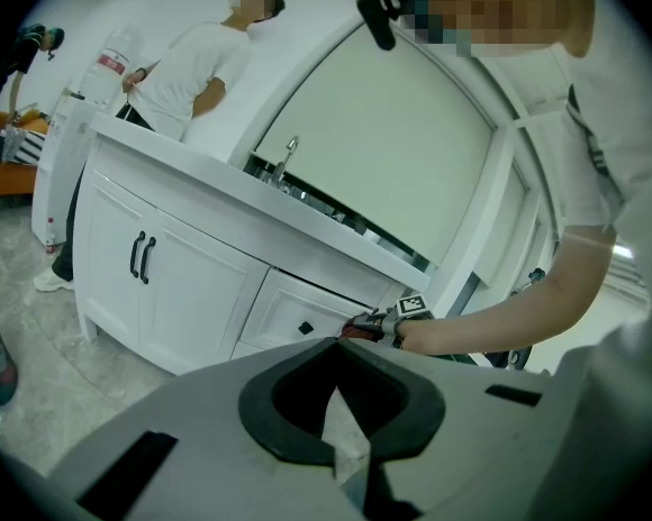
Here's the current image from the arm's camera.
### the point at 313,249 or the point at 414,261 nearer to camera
The point at 313,249

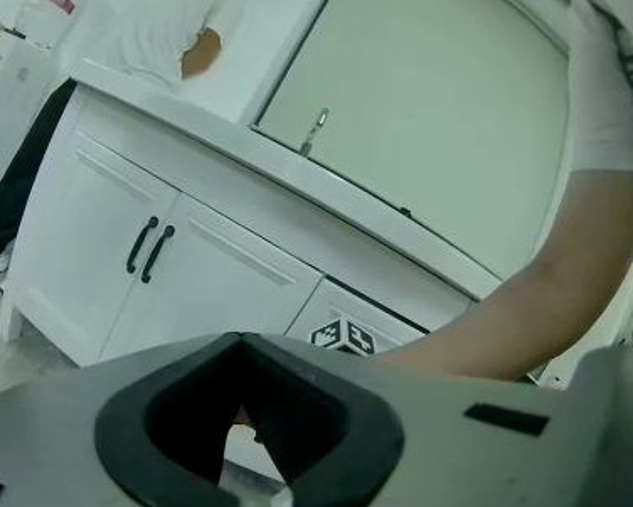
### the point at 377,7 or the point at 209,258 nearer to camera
The point at 209,258

